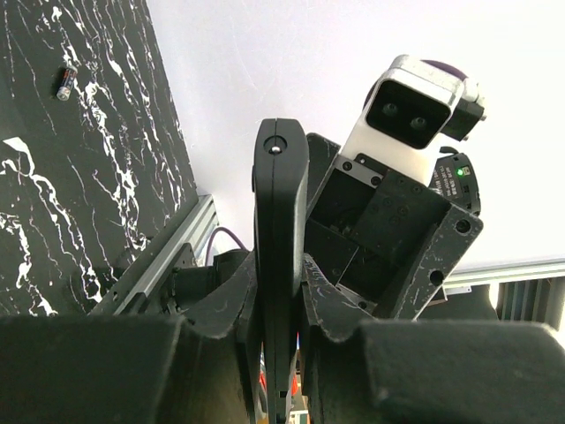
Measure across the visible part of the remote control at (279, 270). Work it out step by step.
Real size ≈ 1.3 cm
Edges: (256, 269), (301, 272)
Apparent size = √((301 − 256)² + (272 − 269)²) = 45 px
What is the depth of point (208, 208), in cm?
76.6
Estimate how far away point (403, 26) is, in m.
0.64
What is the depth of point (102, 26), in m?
0.44
